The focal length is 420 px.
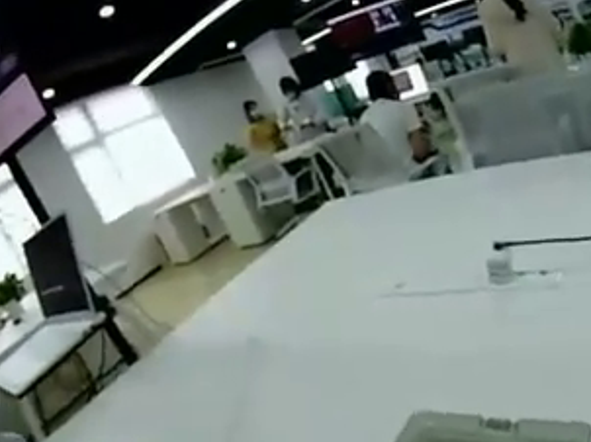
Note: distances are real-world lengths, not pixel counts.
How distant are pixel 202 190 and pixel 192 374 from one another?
408.4 cm

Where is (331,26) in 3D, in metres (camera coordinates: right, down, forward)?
(0.282, -1.325, 2.581)

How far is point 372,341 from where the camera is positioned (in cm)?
52.4

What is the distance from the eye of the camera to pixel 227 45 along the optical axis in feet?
19.56

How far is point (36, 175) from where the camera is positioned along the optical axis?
4.41 meters

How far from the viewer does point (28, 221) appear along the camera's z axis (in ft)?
13.58

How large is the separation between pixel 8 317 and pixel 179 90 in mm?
4369

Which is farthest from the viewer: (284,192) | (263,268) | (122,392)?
(284,192)

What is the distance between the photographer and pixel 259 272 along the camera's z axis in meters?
0.99

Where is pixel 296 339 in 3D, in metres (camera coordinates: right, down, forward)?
(0.003, 0.179, 0.613)

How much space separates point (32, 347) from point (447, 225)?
1002 mm

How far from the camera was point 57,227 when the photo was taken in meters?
0.82

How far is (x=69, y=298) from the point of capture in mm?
843

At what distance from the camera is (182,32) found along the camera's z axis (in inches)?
194.55

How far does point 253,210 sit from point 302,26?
3551 mm

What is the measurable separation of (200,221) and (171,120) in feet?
5.81

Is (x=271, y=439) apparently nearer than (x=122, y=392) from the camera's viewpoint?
Yes

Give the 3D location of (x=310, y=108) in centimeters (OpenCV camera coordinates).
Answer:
(17.7, -118.6, 424.8)

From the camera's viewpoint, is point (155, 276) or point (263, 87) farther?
point (263, 87)

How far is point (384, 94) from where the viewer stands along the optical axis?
7.643 feet

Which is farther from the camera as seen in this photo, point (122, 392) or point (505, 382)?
point (122, 392)

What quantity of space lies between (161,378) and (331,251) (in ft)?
1.51

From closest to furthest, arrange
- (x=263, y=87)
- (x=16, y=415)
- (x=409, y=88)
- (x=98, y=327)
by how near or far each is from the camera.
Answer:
(x=98, y=327)
(x=16, y=415)
(x=409, y=88)
(x=263, y=87)
